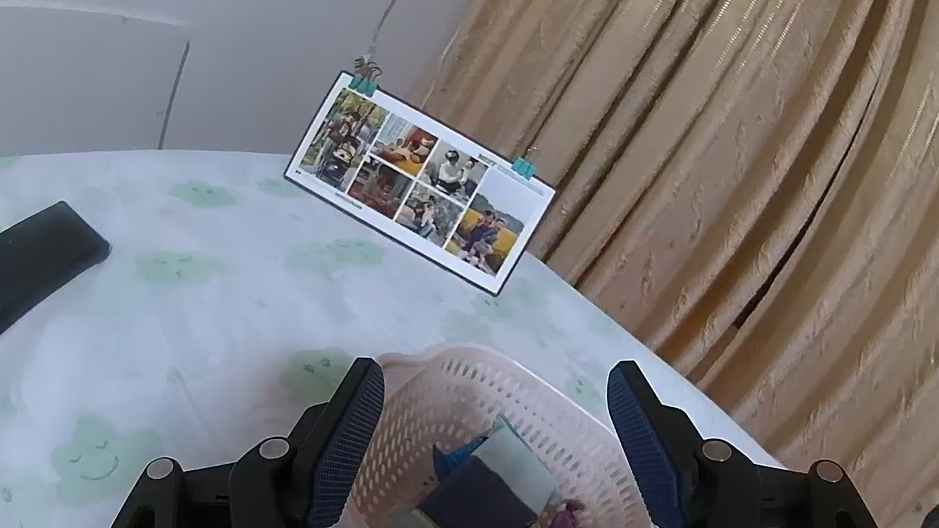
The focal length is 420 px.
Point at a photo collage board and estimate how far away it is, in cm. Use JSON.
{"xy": [418, 182], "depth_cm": 46.1}
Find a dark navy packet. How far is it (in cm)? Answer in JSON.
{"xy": [484, 516], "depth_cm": 17.1}
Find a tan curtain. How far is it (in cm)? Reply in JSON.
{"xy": [797, 101], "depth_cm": 71.6}
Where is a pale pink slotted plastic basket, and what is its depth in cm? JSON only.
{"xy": [423, 394], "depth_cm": 22.1}
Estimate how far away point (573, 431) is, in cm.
25.2
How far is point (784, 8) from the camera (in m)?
0.649
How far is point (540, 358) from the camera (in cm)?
42.3
